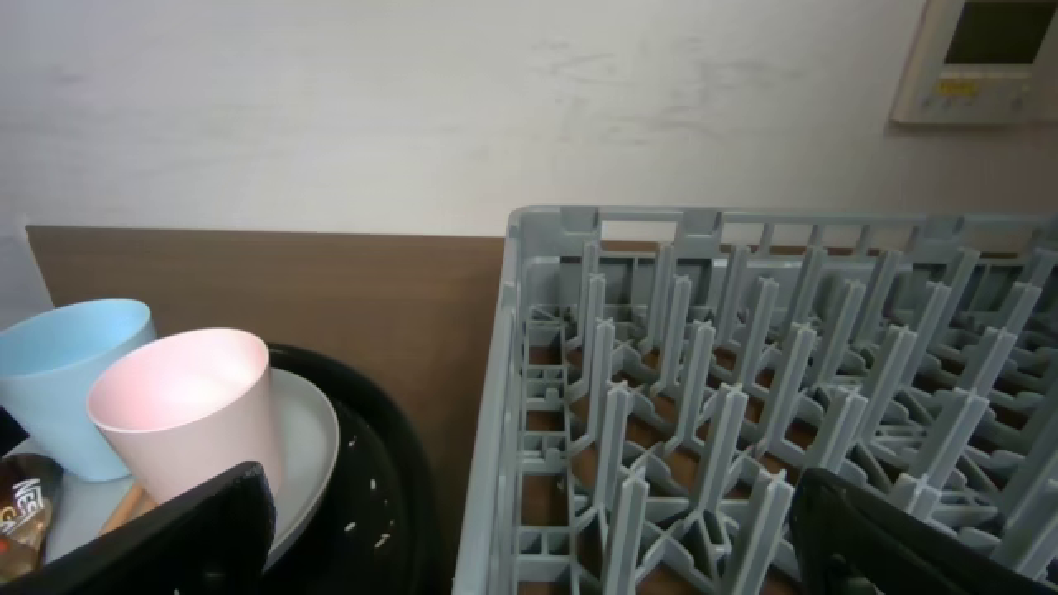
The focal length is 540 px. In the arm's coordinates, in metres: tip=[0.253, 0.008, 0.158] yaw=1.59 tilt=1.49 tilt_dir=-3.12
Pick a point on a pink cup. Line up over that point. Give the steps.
Pink cup: pixel (210, 430)
Going straight down, the gripper lands: below the picture
Error right in the picture ≈ -0.137 m
Error up in the picture ≈ 0.108 m
Picture right, in the arm's axes = (cos(yaw), sin(yaw)) = (cos(1.59), sin(1.59)) = (-0.019, 1.000)
Picture up, in the arm's axes = (-sin(yaw), cos(yaw)) = (-1.000, -0.019)
Move = error right × picture right + error up × picture up = -0.137 × (-0.019, 1.000) + 0.108 × (-1.000, -0.019) = (-0.105, -0.139) m
Target = tip + move = (0.253, 0.008) + (-0.105, -0.139) = (0.148, -0.131) m
Distance to move = √((-0.105)² + (-0.139)²) = 0.174 m
Lined up to begin with (within 0.02 m)? 0.174 ≥ 0.02, so no
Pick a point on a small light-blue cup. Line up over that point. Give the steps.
Small light-blue cup: pixel (60, 346)
Going straight down, the gripper lands: below the picture
Error right in the picture ≈ -0.266 m
Error up in the picture ≈ 0.183 m
Picture right, in the arm's axes = (cos(yaw), sin(yaw)) = (cos(1.59), sin(1.59)) = (-0.019, 1.000)
Picture up, in the arm's axes = (-sin(yaw), cos(yaw)) = (-1.000, -0.019)
Move = error right × picture right + error up × picture up = -0.266 × (-0.019, 1.000) + 0.183 × (-1.000, -0.019) = (-0.178, -0.269) m
Target = tip + move = (0.253, 0.008) + (-0.178, -0.269) = (0.075, -0.261) m
Distance to move = √((-0.178)² + (-0.269)²) = 0.323 m
Lined up to begin with (within 0.02 m)? 0.323 ≥ 0.02, so no
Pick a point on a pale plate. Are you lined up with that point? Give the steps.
Pale plate: pixel (90, 501)
Going straight down, the gripper lands: below the picture
Error right in the picture ≈ -0.236 m
Error up in the picture ≈ 0.131 m
Picture right, in the arm's axes = (cos(yaw), sin(yaw)) = (cos(1.59), sin(1.59)) = (-0.019, 1.000)
Picture up, in the arm's axes = (-sin(yaw), cos(yaw)) = (-1.000, -0.019)
Move = error right × picture right + error up × picture up = -0.236 × (-0.019, 1.000) + 0.131 × (-1.000, -0.019) = (-0.127, -0.238) m
Target = tip + move = (0.253, 0.008) + (-0.127, -0.238) = (0.126, -0.230) m
Distance to move = √((-0.127)² + (-0.238)²) = 0.270 m
Lined up (within 0.02 m)? 0.270 ≥ 0.02, so no
